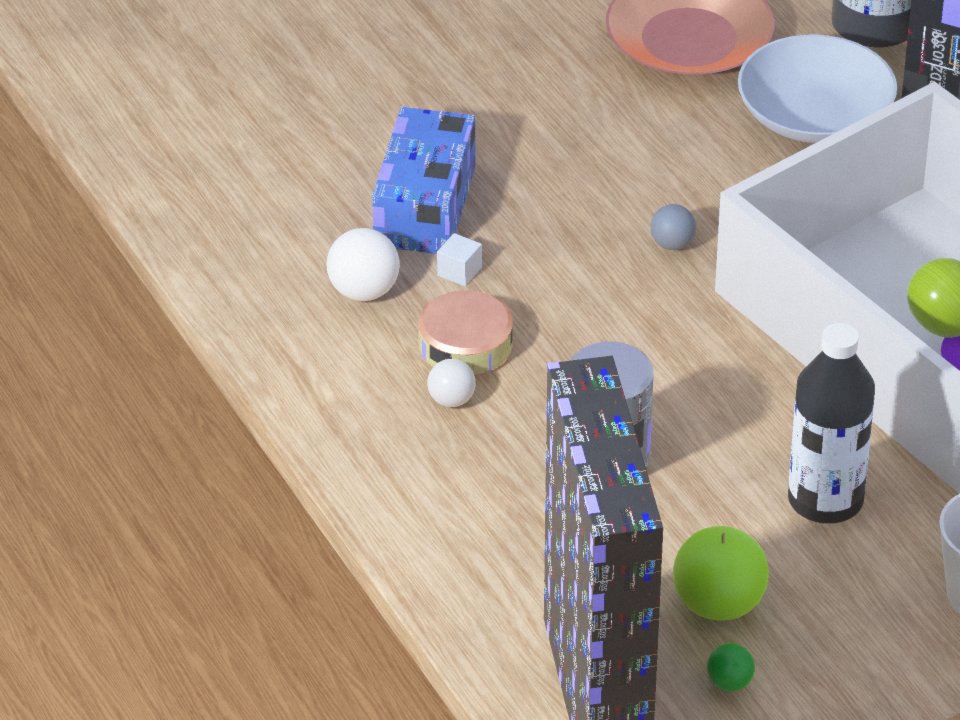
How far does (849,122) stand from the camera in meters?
3.505

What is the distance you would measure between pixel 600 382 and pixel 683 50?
843 mm

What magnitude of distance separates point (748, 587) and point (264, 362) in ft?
1.747

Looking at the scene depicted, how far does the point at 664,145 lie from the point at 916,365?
1.554 feet

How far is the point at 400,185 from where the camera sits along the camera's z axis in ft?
10.982

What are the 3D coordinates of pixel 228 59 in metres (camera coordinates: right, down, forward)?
(-0.249, -0.298, 3.585)

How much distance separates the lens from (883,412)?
3188 millimetres

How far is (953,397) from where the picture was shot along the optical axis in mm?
3086

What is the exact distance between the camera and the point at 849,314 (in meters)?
3.164

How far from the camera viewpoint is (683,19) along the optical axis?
11.888 ft

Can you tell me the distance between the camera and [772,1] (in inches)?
143.74

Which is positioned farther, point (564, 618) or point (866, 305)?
point (866, 305)

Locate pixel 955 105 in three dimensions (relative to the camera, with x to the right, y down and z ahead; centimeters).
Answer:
(43.9, -23.5, 334.1)

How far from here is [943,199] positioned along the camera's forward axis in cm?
341.7

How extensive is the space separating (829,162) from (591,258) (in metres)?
0.239

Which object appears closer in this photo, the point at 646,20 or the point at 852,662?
the point at 852,662

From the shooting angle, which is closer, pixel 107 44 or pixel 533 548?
pixel 533 548
